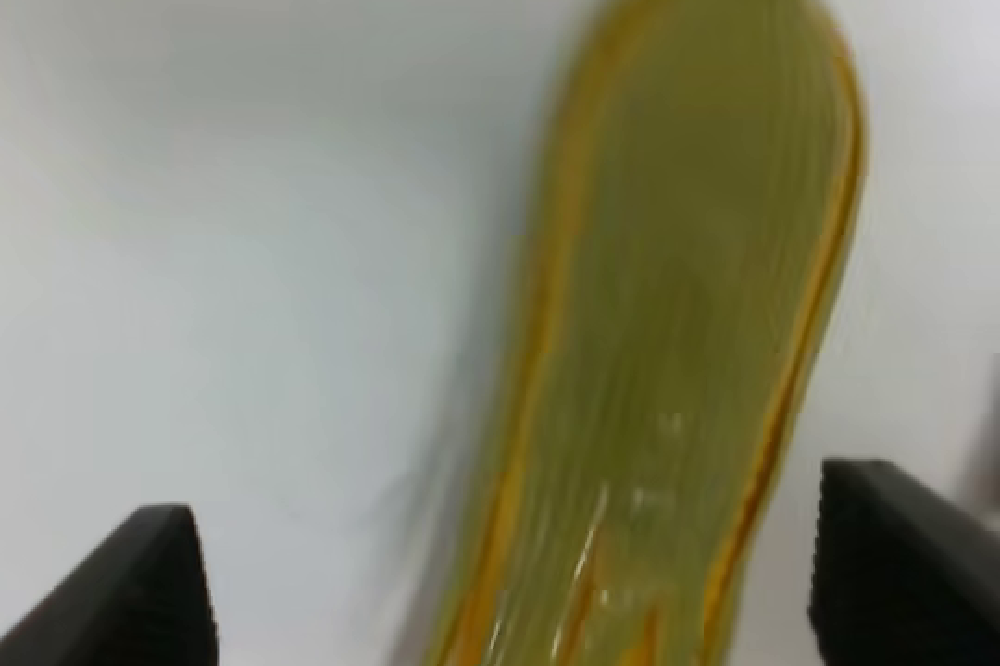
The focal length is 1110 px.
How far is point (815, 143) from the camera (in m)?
0.186
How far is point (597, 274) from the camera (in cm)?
19.3
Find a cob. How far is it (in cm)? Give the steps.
Position in the image: (667, 382)
Opposite edges: (510, 298), (807, 384)
Apparent span = sqrt((807 - 510)**2 + (384 - 298)**2) = 309 px
Physical span ~ 5.4 cm
Distance = focal length * physical span / apparent span = 1110 * 5.4 / 309 = 19.4 cm
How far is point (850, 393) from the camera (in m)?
0.197
